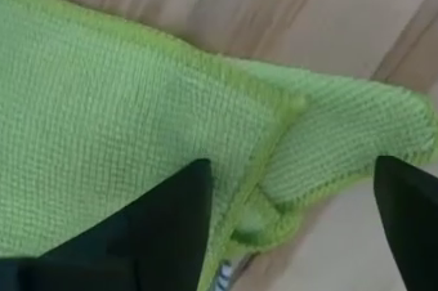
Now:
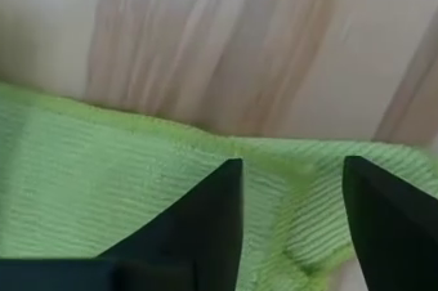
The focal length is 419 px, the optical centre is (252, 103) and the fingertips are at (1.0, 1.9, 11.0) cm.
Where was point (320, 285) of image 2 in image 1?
[291, 223]
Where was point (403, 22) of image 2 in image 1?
out of view
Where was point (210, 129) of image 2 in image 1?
[197, 42]
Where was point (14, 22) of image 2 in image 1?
out of view
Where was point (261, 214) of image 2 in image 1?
[239, 142]
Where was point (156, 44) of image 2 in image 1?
out of view
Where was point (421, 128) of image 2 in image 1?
[423, 71]
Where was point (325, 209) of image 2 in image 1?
[310, 145]
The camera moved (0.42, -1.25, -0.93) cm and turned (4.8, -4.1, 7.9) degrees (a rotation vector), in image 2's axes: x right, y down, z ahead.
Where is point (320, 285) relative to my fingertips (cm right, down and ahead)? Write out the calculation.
Same point in image 1: (291, 223)
Lens distortion: small
Without the rotation = (291, 223) rotated by (-4.8, 4.1, -7.9) degrees = (342, 255)
Disparity in y = 255 - 285 = -30 px
Pixels from centre = 255 - 103 = 152 px
Depth = (focal length * move down - pixels from centre * move ahead) / disparity = (419 * (-1.25) - 152 * (-0.93)) / (-30) = (-523.75 - (-141.36)) / (-30) = -382.39 / (-30) = 12.7 cm
Right of the camera = (x - centre x) * depth / focal length = (320 - 252) * 12.7 / 419 = 2.1 cm
Down from the camera = (y - centre y) * depth / focal length = (285 - 103) * 12.7 / 419 = 5.5 cm
Offset = (right, down, depth) - fingertips = (2.1, 5.5, 12.7) - (1.0, 1.9, 11.0) = (1.1, 3.6, 1.7) cm
Between the fingers? no
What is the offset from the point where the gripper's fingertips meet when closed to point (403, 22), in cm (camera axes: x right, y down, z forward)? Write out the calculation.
Same point in image 1: out of view, so can't triangulate
Estimated depth ~ 10.7 cm
Right of the camera = (x - centre x) * depth / focal length = (403 - 252) * 10.7 / 419 = 3.9 cm
Down from the camera = (y - centre y) * depth / focal length = (22 - 103) * 10.7 / 419 = -2.1 cm
Offset = (right, down, depth) - fingertips = (3.9, -2.1, 10.7) - (1.0, 1.9, 11.0) = (2.9, -4.0, -0.3) cm
Between the fingers? no
